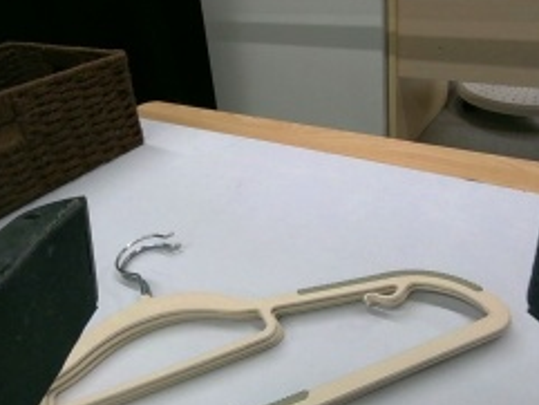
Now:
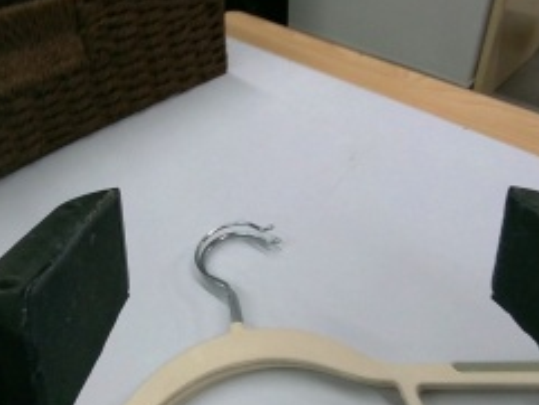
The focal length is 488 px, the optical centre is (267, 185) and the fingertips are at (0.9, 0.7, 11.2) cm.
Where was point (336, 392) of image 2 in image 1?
[219, 329]
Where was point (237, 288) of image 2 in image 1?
[147, 278]
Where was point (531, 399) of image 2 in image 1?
[356, 307]
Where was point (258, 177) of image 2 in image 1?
[166, 208]
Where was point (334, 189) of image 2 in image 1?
[224, 207]
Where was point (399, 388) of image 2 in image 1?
[259, 312]
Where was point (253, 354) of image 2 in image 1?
[155, 311]
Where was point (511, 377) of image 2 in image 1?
[339, 294]
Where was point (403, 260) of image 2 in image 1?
[273, 242]
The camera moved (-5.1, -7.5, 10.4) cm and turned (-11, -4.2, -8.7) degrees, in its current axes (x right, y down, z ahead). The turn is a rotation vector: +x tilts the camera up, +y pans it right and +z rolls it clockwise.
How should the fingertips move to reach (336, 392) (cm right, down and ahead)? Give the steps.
Same point in image 1: (219, 329)
Lens distortion: small
Corrected for the turn = (219, 329) rotated by (11, 4.2, 8.7) degrees = (243, 225)
Parallax in y = 225 - 392 = -167 px
Pixels from centre = 225 - 185 = 40 px
Depth = (focal length * move down - pixels from centre * move ahead) / parallax = (488 * (-7.5) - 40 * 10.4) / (-167) = (-3660 - 416) / (-167) = -4076 / (-167) = 24.4 cm
Right of the camera = (x - centre x) * depth / focal length = (336 - 267) * 24.4 / 488 = 3.4 cm
Down from the camera = (y - centre y) * depth / focal length = (392 - 185) * 24.4 / 488 = 10.3 cm
Offset = (right, down, depth) - fingertips = (3.4, 10.3, 24.4) - (0.9, 0.7, 11.2) = (2.5, 9.6, 13.2) cm
Between the fingers? no
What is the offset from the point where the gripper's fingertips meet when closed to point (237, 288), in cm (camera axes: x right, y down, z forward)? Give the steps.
Same point in image 1: (147, 278)
Lens distortion: small
Corrected for the turn = (147, 278) rotated by (11, 4.2, 8.7) degrees = (180, 167)
Parallax in y = 167 - 288 = -121 px
Pixels from centre = 167 - 185 = -18 px
Depth = (focal length * move down - pixels from centre * move ahead) / parallax = (488 * (-7.5) - (-18) * 10.4) / (-121) = (-3660 - (-187.2)) / (-121) = -3472.8 / (-121) = 28.7 cm
Right of the camera = (x - centre x) * depth / focal length = (237 - 267) * 28.7 / 488 = -1.8 cm
Down from the camera = (y - centre y) * depth / focal length = (288 - 185) * 28.7 / 488 = 6.1 cm
Offset = (right, down, depth) - fingertips = (-1.8, 6.1, 28.7) - (0.9, 0.7, 11.2) = (-2.7, 5.4, 17.5) cm
Between the fingers? no
